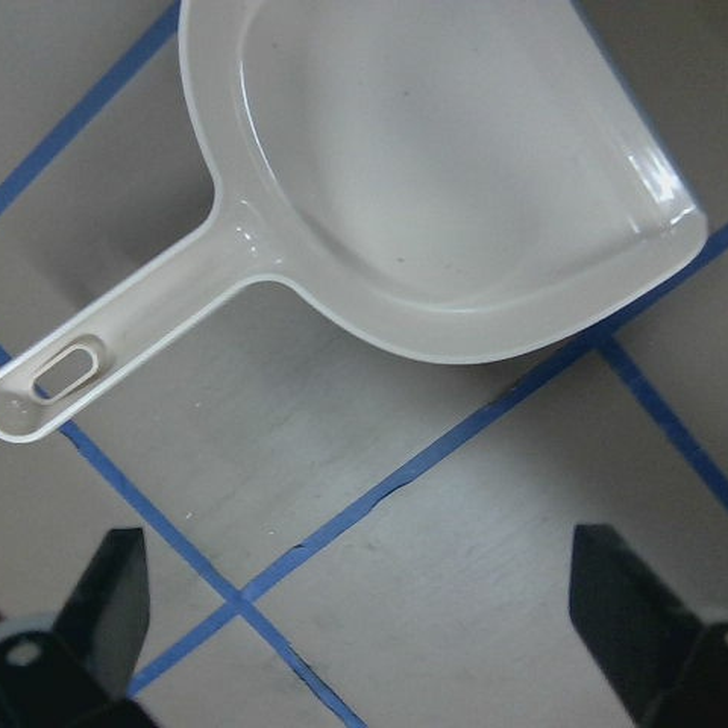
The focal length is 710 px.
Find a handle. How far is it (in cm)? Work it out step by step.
Position in the image: (132, 322)
Edge pixels: (96, 302), (140, 363)
Size in the image = sqrt((140 - 96)^2 + (363 - 302)^2) = 75 px
Actual size: about 3.0 cm
Depth = focal length * actual size / size in the image = 710 * 3.0 / 75 = 28.4 cm
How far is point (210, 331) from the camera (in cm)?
36.2
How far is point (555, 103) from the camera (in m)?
0.320
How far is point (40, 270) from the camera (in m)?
0.360
